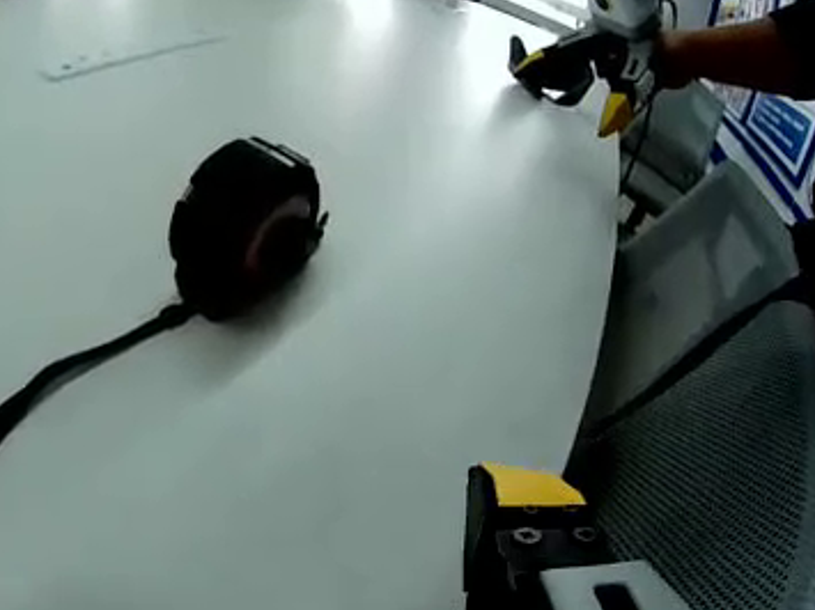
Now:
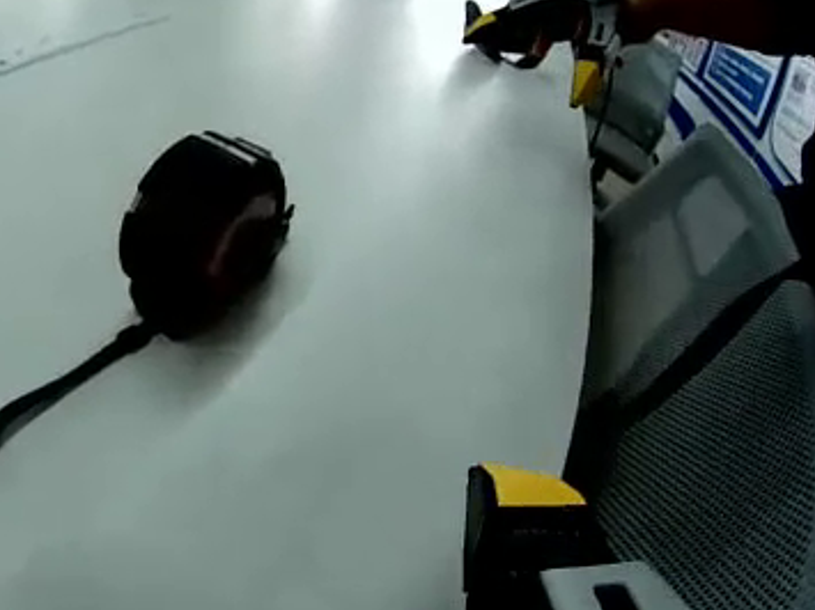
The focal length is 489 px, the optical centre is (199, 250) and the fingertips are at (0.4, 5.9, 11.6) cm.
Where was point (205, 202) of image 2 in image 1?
[246, 198]
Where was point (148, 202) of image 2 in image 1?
[197, 194]
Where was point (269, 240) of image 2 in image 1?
[303, 239]
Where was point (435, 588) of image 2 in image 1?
[437, 587]
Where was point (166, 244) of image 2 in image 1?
[210, 232]
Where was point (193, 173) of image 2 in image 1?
[238, 171]
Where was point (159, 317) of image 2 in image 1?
[198, 299]
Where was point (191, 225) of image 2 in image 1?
[233, 217]
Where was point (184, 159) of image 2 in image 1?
[231, 158]
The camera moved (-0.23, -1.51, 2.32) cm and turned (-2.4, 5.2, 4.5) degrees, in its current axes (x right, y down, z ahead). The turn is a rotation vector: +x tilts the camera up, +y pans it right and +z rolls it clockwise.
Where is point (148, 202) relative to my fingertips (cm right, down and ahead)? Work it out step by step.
Same point in image 1: (197, 194)
Lens distortion: small
Without the rotation = (197, 194) rotated by (2.4, -5.2, -4.5) degrees = (147, 175)
Disparity in y = 175 - 202 = -27 px
Pixels from centre = 175 - 250 = -75 px
Depth = (focal length × move down - pixels from centre × move ahead) / disparity = (489 × (-1.51) - (-75) × 2.32) / (-27) = (-738.39 - (-174)) / (-27) = -564.39 / (-27) = 20.9 cm
Right of the camera = (x - centre x) × depth / focal length = (148 - 199) × 20.9 / 489 = -2.2 cm
Down from the camera = (y - centre y) × depth / focal length = (202 - 250) × 20.9 / 489 = -2.1 cm
Offset = (right, down, depth) - fingertips = (-2.2, -2.1, 20.9) - (0.4, 5.9, 11.6) = (-2.6, -8.0, 9.3) cm
Is that point where the fingertips would close? no
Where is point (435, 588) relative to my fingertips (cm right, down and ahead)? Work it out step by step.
Same point in image 1: (437, 587)
Lens distortion: too large to triangulate
Estimated depth ≈ 15.2 cm
Right of the camera ≈ 10.0 cm
Down from the camera ≈ 14.4 cm
Offset = (right, down, depth) - fingertips = (10.0, 14.4, 15.2) - (0.4, 5.9, 11.6) = (9.6, 8.5, 3.6) cm
Is that point where the fingertips would close? no
